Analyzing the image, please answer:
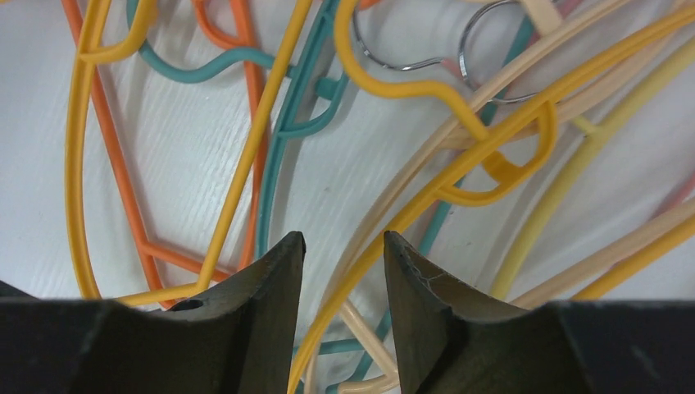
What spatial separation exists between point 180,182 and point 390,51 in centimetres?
13.8

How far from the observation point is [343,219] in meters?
0.20

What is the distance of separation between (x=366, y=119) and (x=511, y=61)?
7.4 cm

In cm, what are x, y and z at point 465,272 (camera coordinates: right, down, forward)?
(6.9, 4.3, 20.3)

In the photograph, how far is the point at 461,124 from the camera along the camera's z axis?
0.16 m

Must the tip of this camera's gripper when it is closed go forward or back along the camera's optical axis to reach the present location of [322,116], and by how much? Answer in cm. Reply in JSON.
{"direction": "forward", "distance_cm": 3.0}

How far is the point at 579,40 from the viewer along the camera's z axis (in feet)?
0.58

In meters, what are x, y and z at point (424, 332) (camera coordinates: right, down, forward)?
(0.016, 0.026, 0.070)

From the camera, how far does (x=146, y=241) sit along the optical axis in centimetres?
20.6

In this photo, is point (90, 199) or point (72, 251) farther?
point (90, 199)

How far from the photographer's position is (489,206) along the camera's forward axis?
19.5 centimetres

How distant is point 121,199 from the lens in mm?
201

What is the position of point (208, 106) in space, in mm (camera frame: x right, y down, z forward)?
(-76, -51, 195)

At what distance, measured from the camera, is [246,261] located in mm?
206

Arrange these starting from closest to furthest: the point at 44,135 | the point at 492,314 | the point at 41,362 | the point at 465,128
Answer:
the point at 41,362 → the point at 492,314 → the point at 465,128 → the point at 44,135

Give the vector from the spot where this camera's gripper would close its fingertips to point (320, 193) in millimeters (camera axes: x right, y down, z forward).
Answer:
(-13, -20, 50)

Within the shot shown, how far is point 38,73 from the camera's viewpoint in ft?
0.65

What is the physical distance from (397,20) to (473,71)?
0.153ft

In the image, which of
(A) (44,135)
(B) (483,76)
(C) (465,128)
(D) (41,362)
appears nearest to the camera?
(D) (41,362)

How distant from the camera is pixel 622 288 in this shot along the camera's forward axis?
19.9cm

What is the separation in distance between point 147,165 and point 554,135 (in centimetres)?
21.2

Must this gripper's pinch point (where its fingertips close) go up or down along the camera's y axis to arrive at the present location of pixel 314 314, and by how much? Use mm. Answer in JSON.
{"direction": "down", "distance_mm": 54}

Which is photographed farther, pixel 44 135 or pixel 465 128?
pixel 44 135

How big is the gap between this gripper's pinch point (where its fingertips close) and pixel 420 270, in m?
0.06

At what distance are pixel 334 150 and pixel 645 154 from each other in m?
0.16

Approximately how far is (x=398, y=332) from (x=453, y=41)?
0.15 meters
